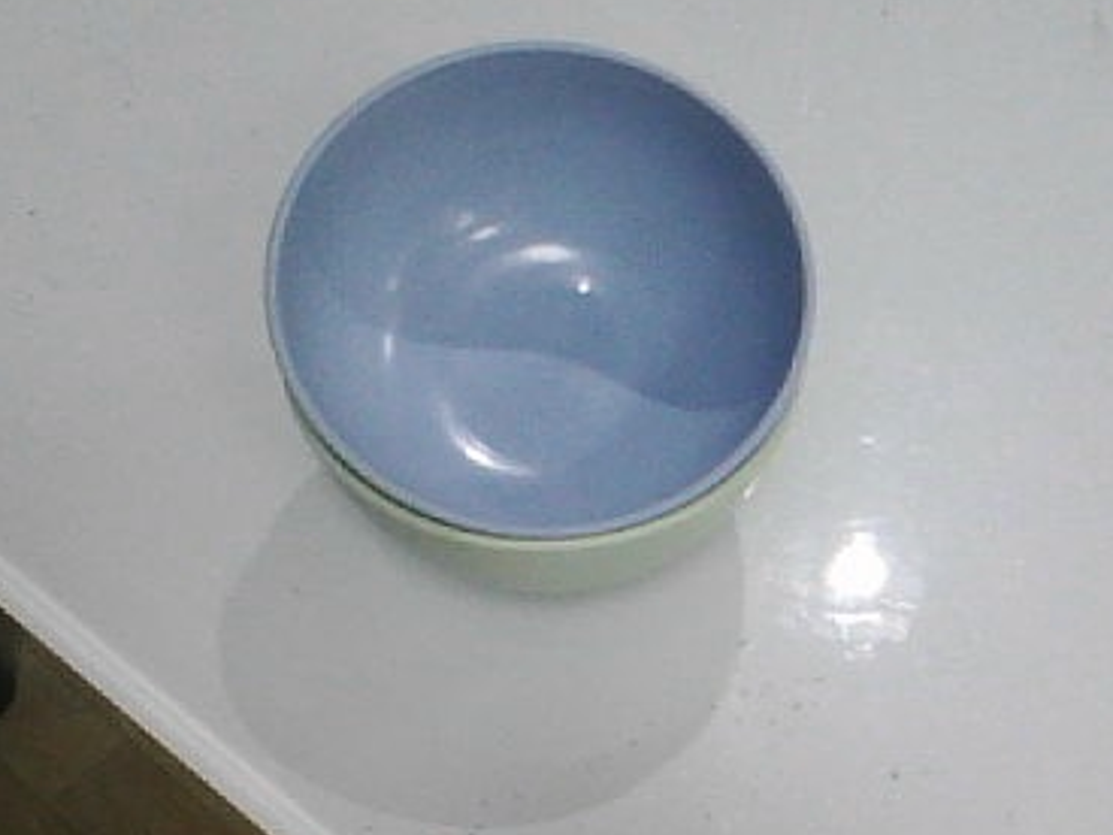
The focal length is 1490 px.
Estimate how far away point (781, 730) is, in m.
0.393
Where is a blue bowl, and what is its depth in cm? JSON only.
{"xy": [536, 276], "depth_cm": 42.6}
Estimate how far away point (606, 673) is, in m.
0.399
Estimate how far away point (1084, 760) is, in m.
0.392
